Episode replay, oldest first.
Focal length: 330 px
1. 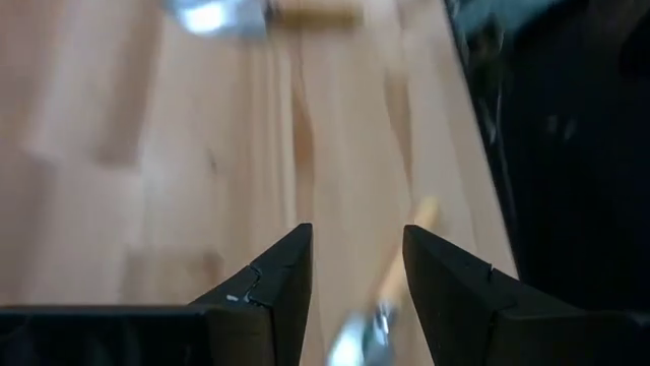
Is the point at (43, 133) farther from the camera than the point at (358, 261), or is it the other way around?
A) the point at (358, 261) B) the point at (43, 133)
A
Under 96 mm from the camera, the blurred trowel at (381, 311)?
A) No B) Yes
A
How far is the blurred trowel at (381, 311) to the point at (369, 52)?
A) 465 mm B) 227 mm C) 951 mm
B
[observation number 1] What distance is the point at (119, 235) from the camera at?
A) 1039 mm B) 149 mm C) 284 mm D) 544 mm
B
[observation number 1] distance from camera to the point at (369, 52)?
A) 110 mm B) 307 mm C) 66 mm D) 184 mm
B
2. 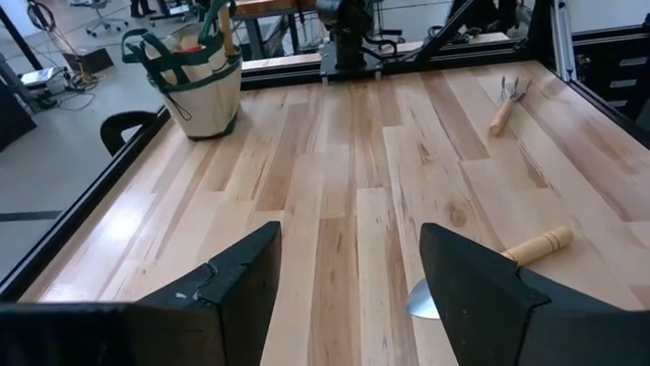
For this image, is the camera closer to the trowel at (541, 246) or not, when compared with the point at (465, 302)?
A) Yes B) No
B
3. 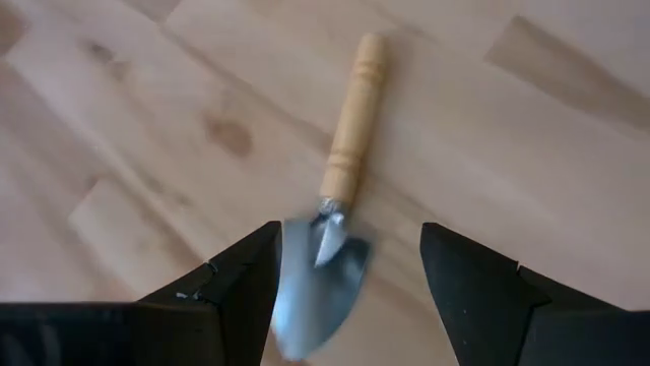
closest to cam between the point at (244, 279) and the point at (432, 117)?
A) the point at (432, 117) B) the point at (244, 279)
B
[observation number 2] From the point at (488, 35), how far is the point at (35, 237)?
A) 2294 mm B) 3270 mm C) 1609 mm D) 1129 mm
A
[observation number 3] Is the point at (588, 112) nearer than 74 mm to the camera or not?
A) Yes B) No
B
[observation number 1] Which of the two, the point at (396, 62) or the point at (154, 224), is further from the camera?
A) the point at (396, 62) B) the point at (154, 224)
A
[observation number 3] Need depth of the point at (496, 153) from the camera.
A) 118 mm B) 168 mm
B
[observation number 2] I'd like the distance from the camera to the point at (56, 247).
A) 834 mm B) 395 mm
B
